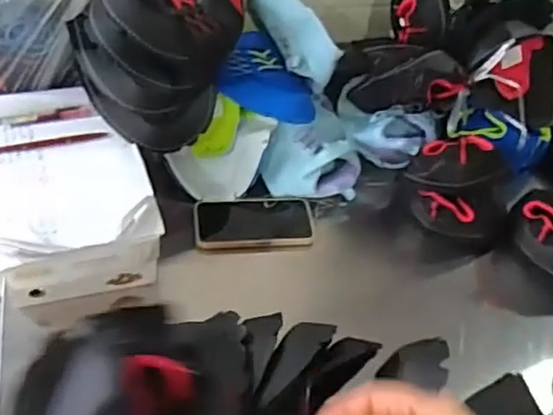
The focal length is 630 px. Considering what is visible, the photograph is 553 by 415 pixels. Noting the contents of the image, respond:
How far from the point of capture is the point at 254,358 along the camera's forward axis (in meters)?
0.549

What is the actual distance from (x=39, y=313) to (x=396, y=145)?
543 mm

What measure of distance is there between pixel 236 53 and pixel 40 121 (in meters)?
0.296

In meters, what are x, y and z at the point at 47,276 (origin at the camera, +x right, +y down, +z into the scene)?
(-0.261, 0.079, 0.709)

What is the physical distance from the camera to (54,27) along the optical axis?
82.9 cm

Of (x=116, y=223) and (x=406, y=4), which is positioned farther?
(x=406, y=4)

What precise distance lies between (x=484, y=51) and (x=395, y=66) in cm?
16.0

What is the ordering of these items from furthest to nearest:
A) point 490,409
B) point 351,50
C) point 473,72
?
point 351,50 > point 473,72 > point 490,409

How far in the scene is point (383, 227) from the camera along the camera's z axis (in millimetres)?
1005

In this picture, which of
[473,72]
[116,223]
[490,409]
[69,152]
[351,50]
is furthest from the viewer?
[351,50]

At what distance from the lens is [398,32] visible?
94.7cm

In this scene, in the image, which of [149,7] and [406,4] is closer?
[149,7]

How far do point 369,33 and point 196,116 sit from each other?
384 millimetres

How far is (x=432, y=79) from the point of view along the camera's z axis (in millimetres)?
863

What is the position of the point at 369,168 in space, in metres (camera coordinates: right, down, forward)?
(0.144, -0.060, 0.994)

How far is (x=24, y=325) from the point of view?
0.758m

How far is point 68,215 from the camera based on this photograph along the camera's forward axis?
28.37 inches

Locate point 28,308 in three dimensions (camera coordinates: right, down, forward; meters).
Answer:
(-0.305, 0.124, 0.763)

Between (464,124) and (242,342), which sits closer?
(242,342)

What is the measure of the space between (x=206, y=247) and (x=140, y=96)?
0.218 meters

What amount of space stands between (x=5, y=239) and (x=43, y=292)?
0.289ft

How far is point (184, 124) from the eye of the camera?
0.834 metres

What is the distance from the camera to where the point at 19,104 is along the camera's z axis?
0.837 m
